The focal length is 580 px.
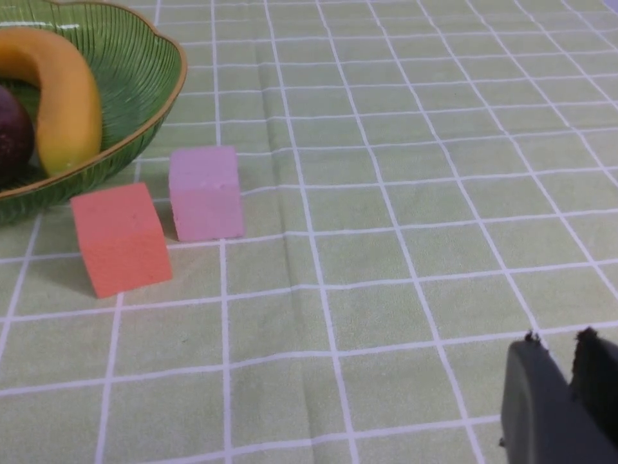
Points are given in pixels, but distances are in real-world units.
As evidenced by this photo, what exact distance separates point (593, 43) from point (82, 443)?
19.35 inches

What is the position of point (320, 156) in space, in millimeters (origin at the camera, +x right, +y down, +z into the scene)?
(8, -48, 370)

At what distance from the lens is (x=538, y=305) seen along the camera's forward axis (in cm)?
28.0

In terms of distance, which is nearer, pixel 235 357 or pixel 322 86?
pixel 235 357

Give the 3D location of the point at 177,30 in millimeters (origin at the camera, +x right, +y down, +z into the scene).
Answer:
(-110, -169, 500)

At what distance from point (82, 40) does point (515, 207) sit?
325 mm

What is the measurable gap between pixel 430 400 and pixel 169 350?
0.115 m

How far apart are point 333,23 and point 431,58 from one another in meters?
0.099

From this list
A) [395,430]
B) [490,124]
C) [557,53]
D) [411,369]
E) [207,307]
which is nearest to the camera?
[395,430]

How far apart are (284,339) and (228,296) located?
38 mm

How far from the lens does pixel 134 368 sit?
25.3 cm

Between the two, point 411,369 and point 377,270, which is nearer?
point 411,369

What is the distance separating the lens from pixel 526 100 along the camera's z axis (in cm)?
42.4

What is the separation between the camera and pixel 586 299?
283 mm

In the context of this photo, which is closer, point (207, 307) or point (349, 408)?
point (349, 408)

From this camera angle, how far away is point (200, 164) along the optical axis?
0.994 ft

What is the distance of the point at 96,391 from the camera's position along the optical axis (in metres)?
0.245

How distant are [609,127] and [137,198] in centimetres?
31.6

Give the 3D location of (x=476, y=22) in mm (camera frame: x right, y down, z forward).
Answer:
(151, -189, 526)

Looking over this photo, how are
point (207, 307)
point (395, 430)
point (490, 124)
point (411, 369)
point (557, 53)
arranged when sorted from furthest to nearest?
point (557, 53) → point (490, 124) → point (207, 307) → point (411, 369) → point (395, 430)

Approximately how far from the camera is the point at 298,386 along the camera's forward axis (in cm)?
24.6

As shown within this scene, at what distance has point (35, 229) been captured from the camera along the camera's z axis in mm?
318

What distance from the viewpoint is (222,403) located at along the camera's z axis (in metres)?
0.240
